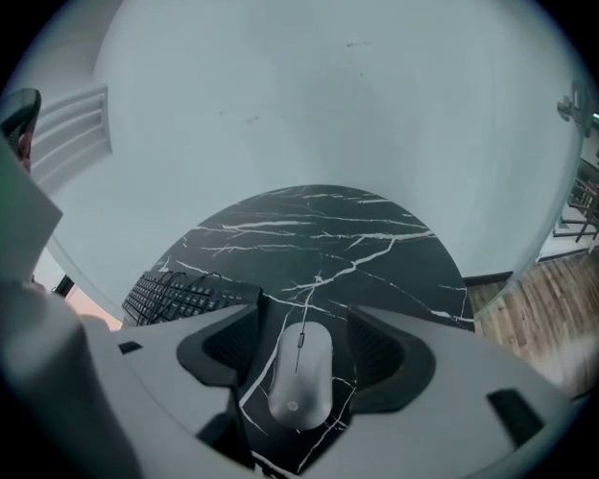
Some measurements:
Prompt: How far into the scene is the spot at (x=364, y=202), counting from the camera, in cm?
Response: 34.9 centimetres

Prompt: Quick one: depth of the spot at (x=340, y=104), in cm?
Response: 33.1 centimetres

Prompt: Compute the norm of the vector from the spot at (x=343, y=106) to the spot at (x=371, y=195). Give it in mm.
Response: 290 millimetres

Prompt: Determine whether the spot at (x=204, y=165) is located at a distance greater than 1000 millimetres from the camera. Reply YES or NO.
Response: NO

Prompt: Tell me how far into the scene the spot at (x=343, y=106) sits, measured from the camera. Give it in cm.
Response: 33.3 centimetres

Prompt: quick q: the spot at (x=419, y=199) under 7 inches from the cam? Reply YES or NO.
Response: NO

